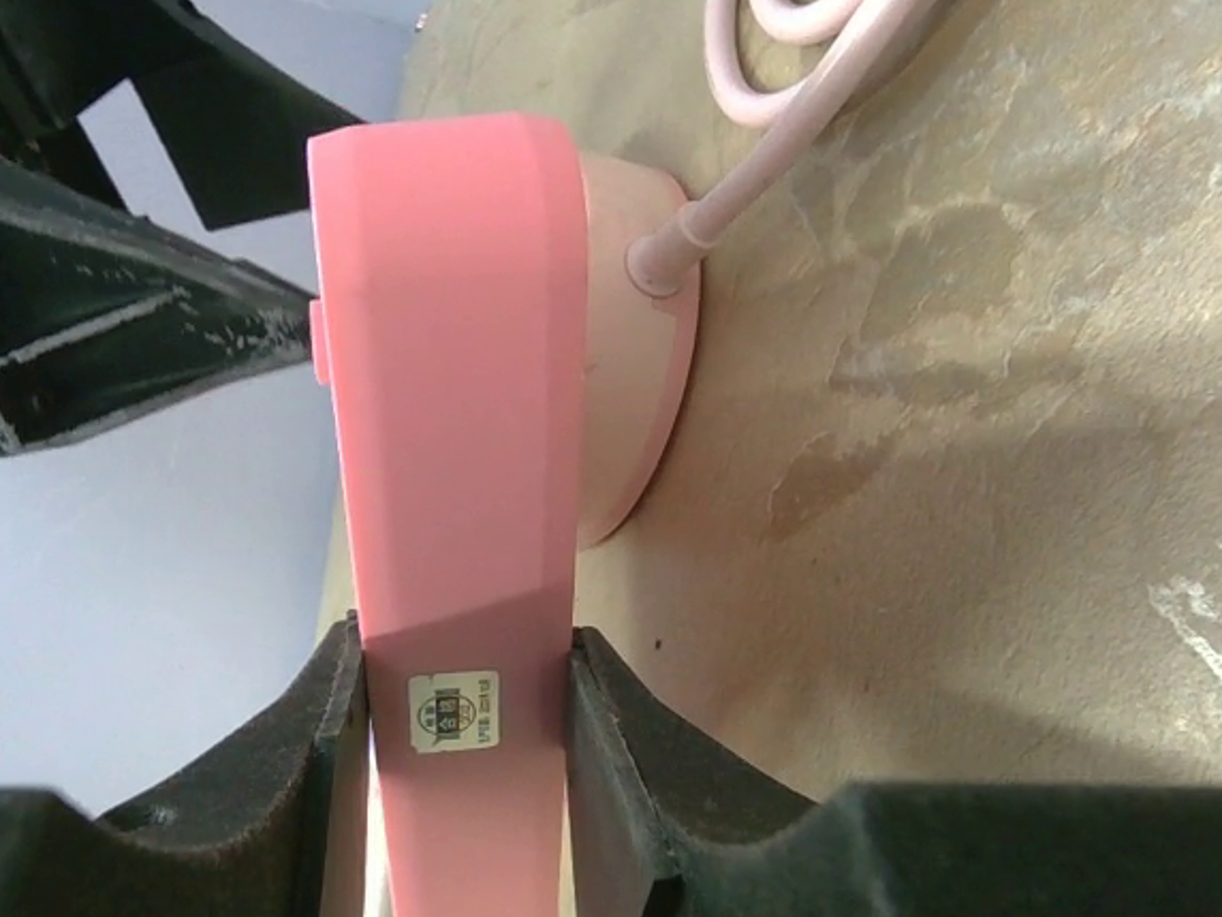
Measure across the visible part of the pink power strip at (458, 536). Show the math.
Physical span ≈ 2.9 cm
Edge pixels: (349, 539), (575, 533)
Span in the image = √((575 - 349)² + (539 - 533)²) = 226 px
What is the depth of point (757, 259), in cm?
18.8
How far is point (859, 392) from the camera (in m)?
0.153
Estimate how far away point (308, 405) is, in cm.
68.3
